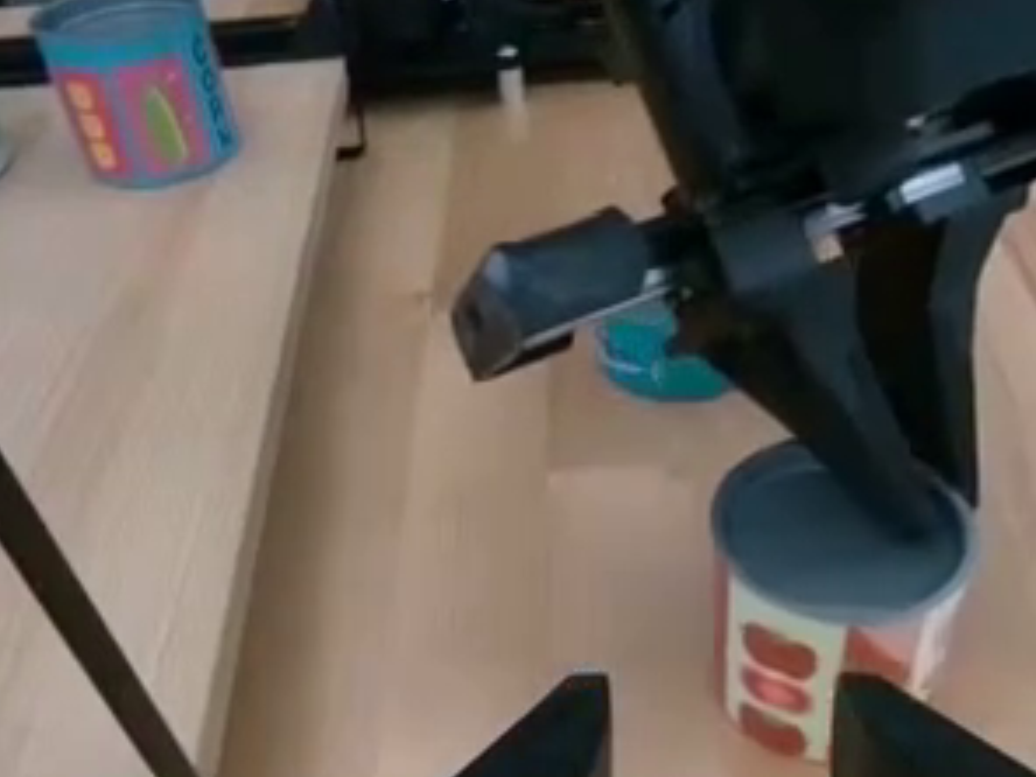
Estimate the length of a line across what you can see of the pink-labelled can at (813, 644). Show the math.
Real size: about 6.9 cm
Opposite edges: (784, 753), (853, 500)
Size in the image = sqrt((853 - 784)^2 + (753 - 500)^2) = 262 px
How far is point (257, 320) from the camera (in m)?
0.381
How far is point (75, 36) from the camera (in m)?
0.421
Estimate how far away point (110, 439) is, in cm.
34.2
